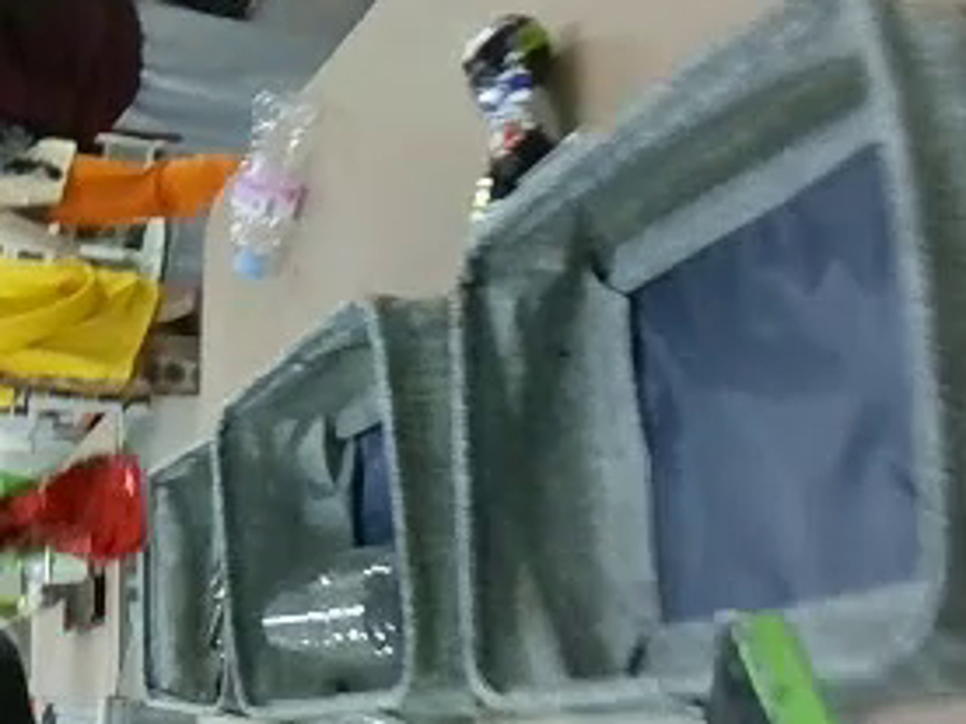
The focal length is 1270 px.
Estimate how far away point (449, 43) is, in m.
0.842
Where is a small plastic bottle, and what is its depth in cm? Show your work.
Location: (271, 187)
Edge pixels: (241, 275), (295, 98)
Apparent size = sqrt((295 - 241)^2 + (275 - 98)^2) = 185 px
Real size ≈ 17.0 cm
Distance from the camera = focal length * real size / apparent size = 1270 * 17.0 / 185 = 116.7 cm
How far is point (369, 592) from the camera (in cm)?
70.6
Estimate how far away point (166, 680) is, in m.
1.128
